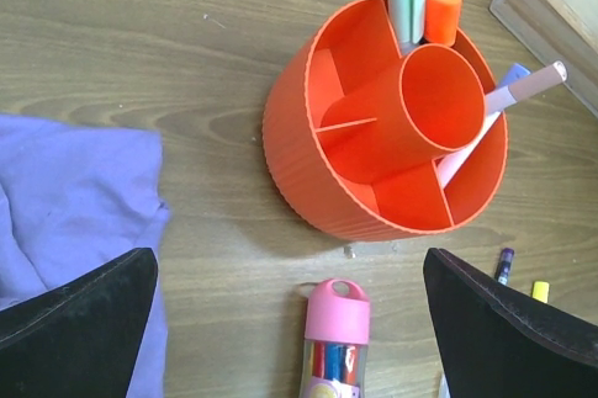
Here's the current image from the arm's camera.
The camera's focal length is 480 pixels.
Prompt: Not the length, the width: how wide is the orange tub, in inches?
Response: Approximately 6.2 in.

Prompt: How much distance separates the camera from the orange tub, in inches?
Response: Close to 11.6 in.

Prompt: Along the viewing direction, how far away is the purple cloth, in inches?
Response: 10.0 in or so.

